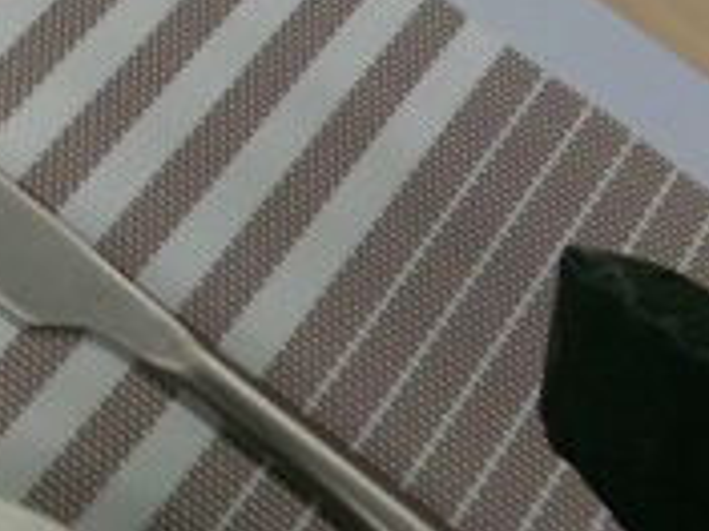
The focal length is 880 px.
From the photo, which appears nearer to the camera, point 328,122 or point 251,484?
point 251,484

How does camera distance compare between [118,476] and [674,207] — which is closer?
[118,476]

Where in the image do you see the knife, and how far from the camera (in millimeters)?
(130, 315), 177 millimeters

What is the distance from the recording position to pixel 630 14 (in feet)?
0.853

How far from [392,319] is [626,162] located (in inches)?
2.78

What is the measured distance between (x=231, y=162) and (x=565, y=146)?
0.260 ft

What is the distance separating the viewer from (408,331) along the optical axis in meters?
0.196

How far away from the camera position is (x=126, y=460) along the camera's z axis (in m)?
0.171

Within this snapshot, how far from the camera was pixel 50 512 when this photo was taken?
16.4 centimetres

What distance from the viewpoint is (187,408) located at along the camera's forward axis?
0.583ft

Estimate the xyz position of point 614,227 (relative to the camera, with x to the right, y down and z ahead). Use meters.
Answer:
(0.058, -0.009, 0.216)

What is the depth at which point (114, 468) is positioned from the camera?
0.558 ft

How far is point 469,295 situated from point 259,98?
0.064m

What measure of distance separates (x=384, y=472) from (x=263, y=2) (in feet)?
0.364

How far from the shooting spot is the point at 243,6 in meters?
0.205

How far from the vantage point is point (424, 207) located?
8.05 inches

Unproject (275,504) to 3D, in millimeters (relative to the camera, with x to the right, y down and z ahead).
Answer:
(-16, 48, 178)
